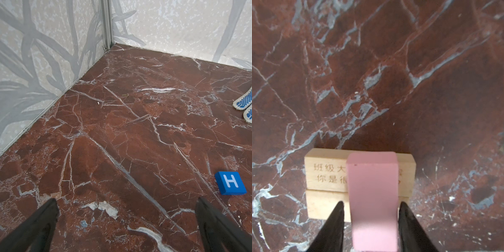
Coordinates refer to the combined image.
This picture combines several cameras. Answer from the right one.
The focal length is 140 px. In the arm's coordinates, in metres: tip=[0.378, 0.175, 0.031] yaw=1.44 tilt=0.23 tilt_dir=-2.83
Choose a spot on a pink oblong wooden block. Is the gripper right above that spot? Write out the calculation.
Pink oblong wooden block: pixel (373, 185)
Spot straight below the gripper: (368, 208)
Offset right in the image ≈ 0.003 m
Offset up in the image ≈ 0.023 m
Image right, in the arm's axes = (cos(yaw), sin(yaw)) = (cos(1.44), sin(1.44)) = (0.130, 0.991)
Image up, in the arm's axes = (-sin(yaw), cos(yaw)) = (-0.991, 0.130)
Move = offset right · image right + offset up · image up = 0.003 · (0.130, 0.991) + 0.023 · (-0.991, 0.130) = (-0.022, 0.006) m
Target = tip + move = (0.378, 0.175) + (-0.022, 0.006) = (0.356, 0.181) m
Length of the move = √((-0.022)² + 0.006²) = 0.023 m
Lined up (within 0.02 m)? 0.023 ≥ 0.02, so no
